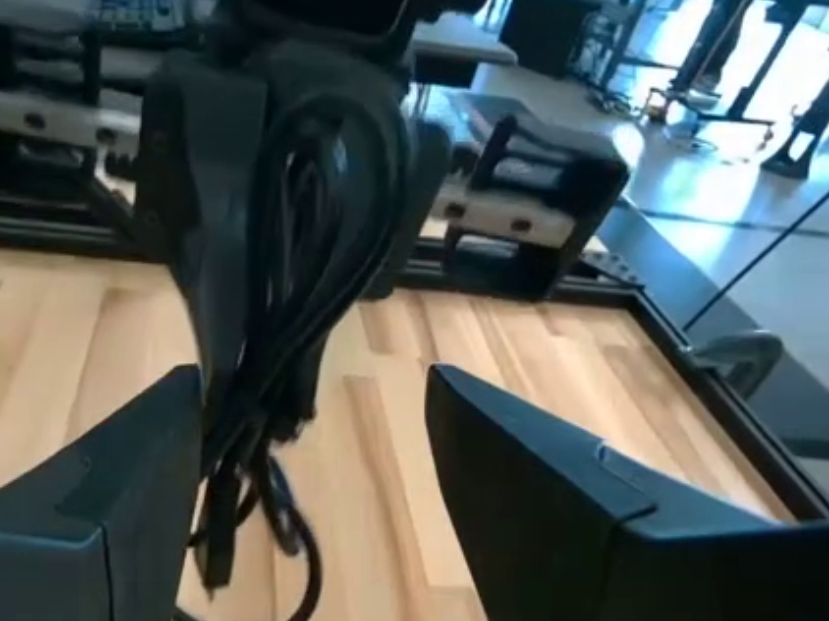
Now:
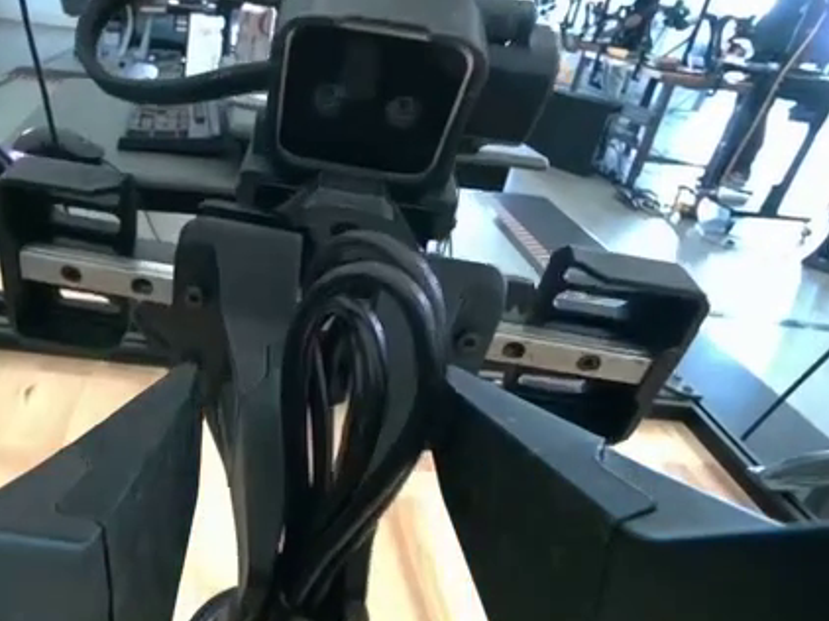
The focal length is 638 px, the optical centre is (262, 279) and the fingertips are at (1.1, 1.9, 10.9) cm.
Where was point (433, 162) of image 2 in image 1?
[396, 20]
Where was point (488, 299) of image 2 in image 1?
[436, 154]
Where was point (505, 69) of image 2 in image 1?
out of view
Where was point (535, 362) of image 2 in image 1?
[473, 223]
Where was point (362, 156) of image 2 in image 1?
[326, 14]
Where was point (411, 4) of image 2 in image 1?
out of view
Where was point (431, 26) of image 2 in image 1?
out of view
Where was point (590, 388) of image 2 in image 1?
[520, 252]
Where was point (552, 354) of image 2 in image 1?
[489, 217]
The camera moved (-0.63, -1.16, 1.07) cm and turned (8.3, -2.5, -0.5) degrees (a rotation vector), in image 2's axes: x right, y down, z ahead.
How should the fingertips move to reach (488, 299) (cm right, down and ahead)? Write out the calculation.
Same point in image 1: (436, 154)
Lens distortion: small
Without the rotation = (436, 154) rotated by (-8.3, 2.5, 0.5) degrees = (464, 249)
Shift in y = 249 - 299 = -50 px
Pixels from centre = 249 - 279 = -30 px
Depth = (focal length * move down - pixels from centre * move ahead) / shift = (638 * (-1.16) - (-30) * 1.07) / (-50) = (-740.08 - (-32.1)) / (-50) = -707.98 / (-50) = 14.2 cm
Right of the camera = (x - centre x) * depth / focal length = (488 - 262) * 14.2 / 638 = 5.0 cm
Down from the camera = (y - centre y) * depth / focal length = (299 - 279) * 14.2 / 638 = 0.4 cm
Offset = (right, down, depth) - fingertips = (5.0, 0.4, 14.2) - (1.1, 1.9, 10.9) = (3.9, -1.5, 3.3) cm
Is that point where the fingertips would close? no
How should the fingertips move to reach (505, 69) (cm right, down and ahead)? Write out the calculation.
Same point in image 1: out of view, so can't triangulate
Depth ~ 15.4 cm
Right of the camera = (x - centre x) * depth / focal length = (505 - 262) * 15.4 / 638 = 5.9 cm
Down from the camera = (y - centre y) * depth / focal length = (69 - 279) * 15.4 / 638 = -5.1 cm
Offset = (right, down, depth) - fingertips = (5.9, -5.1, 15.4) - (1.1, 1.9, 10.9) = (4.8, -7.0, 4.5) cm
Is that point where the fingertips would close? no
